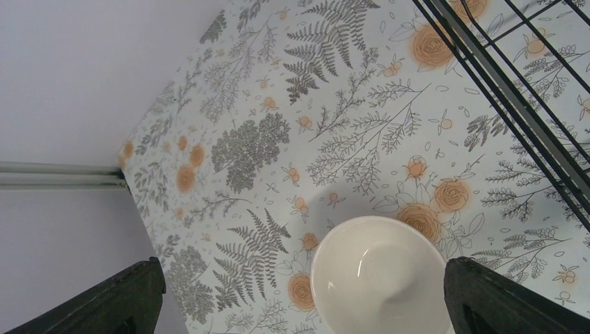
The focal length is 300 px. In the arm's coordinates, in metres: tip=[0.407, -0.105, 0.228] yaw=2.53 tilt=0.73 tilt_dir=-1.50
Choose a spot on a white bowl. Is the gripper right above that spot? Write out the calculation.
White bowl: pixel (378, 266)
Spot straight below the gripper: (403, 228)
Error right in the picture ≈ -0.035 m
Error up in the picture ≈ -0.041 m
Picture right, in the arm's axes = (cos(yaw), sin(yaw)) = (cos(2.53), sin(2.53)) = (-0.819, 0.574)
Picture up, in the arm's axes = (-sin(yaw), cos(yaw)) = (-0.574, -0.819)
Move = error right × picture right + error up × picture up = -0.035 × (-0.819, 0.574) + (-0.041) × (-0.574, -0.819) = (0.052, 0.013) m
New position = tip + move = (0.407, -0.105) + (0.052, 0.013) = (0.459, -0.092) m
Distance to move = √(0.052² + 0.013²) = 0.054 m
Lined up (within 0.02 m)? 0.054 ≥ 0.02, so no
